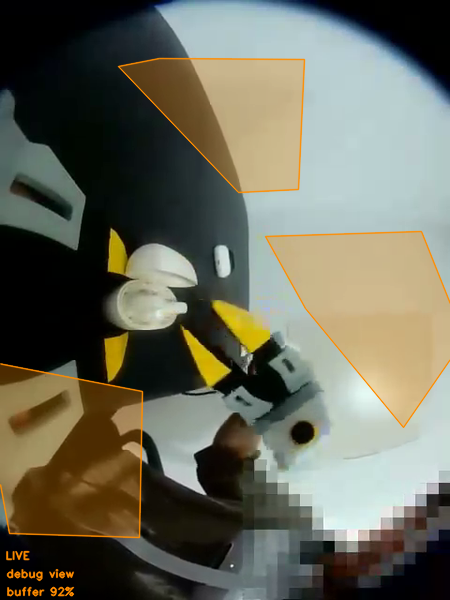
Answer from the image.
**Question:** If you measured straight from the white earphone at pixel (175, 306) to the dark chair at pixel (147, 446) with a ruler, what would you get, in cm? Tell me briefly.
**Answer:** approx 46.4 cm

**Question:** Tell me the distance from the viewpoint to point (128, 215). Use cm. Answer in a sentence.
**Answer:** Its depth is about 13.1 cm.

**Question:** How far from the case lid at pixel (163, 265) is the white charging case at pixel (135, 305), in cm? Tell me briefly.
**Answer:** Somewhere around 2.5 cm.

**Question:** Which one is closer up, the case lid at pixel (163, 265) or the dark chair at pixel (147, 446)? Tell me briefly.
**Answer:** Looks like the case lid.

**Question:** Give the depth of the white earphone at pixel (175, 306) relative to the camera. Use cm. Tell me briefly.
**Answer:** 10.4 cm from the camera.

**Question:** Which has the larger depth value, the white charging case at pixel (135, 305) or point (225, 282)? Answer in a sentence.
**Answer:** Point (225, 282) is further away.

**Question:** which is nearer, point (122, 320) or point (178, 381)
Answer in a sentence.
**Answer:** It looks like point (122, 320) is nearer.

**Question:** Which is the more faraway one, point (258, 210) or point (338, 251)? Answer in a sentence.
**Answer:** The more distant is point (258, 210).

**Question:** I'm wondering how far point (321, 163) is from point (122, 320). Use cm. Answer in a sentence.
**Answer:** It's about 79.4 cm.

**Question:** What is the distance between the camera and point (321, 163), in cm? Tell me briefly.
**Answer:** Roughly 51.5 cm from the viewpoint.

